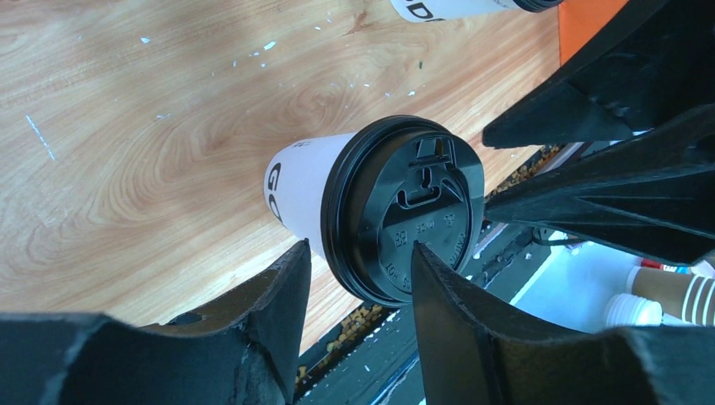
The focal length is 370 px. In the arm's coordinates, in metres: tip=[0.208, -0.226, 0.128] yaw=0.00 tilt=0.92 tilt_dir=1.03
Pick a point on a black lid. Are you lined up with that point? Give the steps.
Black lid: at (403, 197)
Where the gripper would land if lowered vertically: (360, 248)
Gap right in the image ~ 0.016 m
Gap up in the image ~ 0.020 m
Image right, in the arm's axes = (cos(yaw), sin(yaw)) = (cos(0.00), sin(0.00)) = (1.000, 0.000)
Image up, in the arm's axes = (-sin(yaw), cos(yaw)) = (0.000, 1.000)
Move = gap right * image right + gap up * image up = 0.016 * (1.000, 0.000) + 0.020 * (0.000, 1.000) = (0.016, 0.020) m
Target = tip + move = (0.208, -0.226) + (0.016, 0.020) = (0.224, -0.206) m
Length of the move = sqrt(0.016**2 + 0.020**2) = 0.026 m
Lined up (within 0.02 m)? 0.026 >= 0.02, so no
